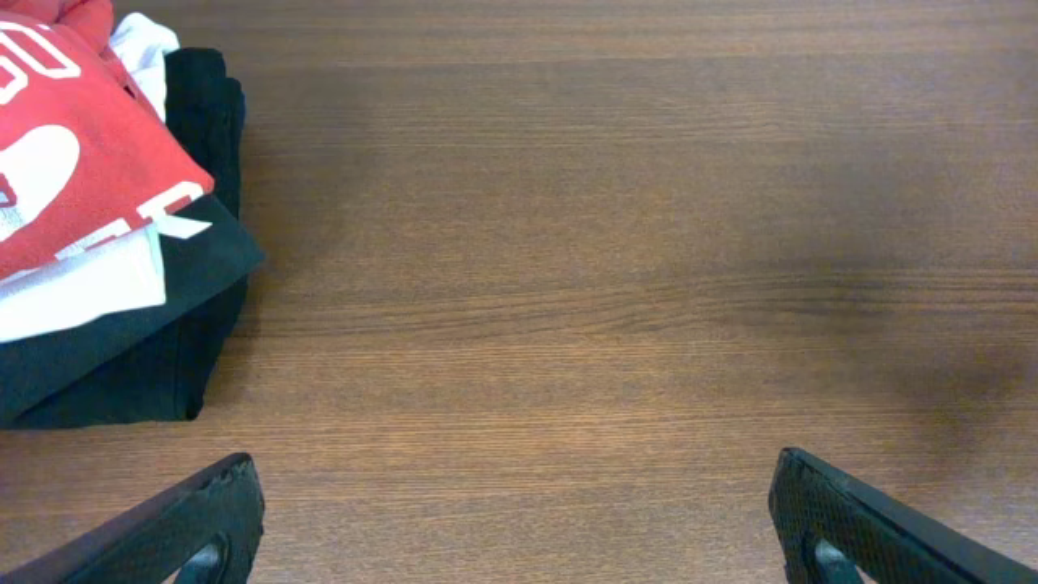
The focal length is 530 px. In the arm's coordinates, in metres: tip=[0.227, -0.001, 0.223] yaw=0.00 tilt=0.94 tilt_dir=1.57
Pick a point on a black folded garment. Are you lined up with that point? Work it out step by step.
Black folded garment: pixel (179, 317)
Spot straight below the gripper: (516, 541)
Gap right in the picture ≈ -0.196 m
Gap up in the picture ≈ 0.112 m
Picture right, in the arm's axes = (cos(yaw), sin(yaw)) = (cos(0.00), sin(0.00)) = (1.000, 0.000)
Picture up, in the arm's axes = (-sin(yaw), cos(yaw)) = (0.000, 1.000)
Move = gap right × picture right + gap up × picture up = -0.196 × (1.000, 0.000) + 0.112 × (0.000, 1.000) = (-0.196, 0.112) m
Goal = tip + move = (0.227, -0.001) + (-0.196, 0.112) = (0.031, 0.111) m
Distance to move = √((-0.196)² + 0.112²) = 0.226 m
Lined up (within 0.02 m)? 0.226 ≥ 0.02, so no
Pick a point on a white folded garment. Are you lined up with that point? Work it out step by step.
White folded garment: pixel (81, 292)
Spot straight below the gripper: (516, 541)
Gap right in the picture ≈ -0.222 m
Gap up in the picture ≈ 0.107 m
Picture right, in the arm's axes = (cos(yaw), sin(yaw)) = (cos(0.00), sin(0.00)) = (1.000, 0.000)
Picture up, in the arm's axes = (-sin(yaw), cos(yaw)) = (0.000, 1.000)
Move = gap right × picture right + gap up × picture up = -0.222 × (1.000, 0.000) + 0.107 × (0.000, 1.000) = (-0.222, 0.107) m
Goal = tip + move = (0.227, -0.001) + (-0.222, 0.107) = (0.005, 0.106) m
Distance to move = √((-0.222)² + 0.107²) = 0.246 m
Lined up (within 0.02 m)? 0.246 ≥ 0.02, so no
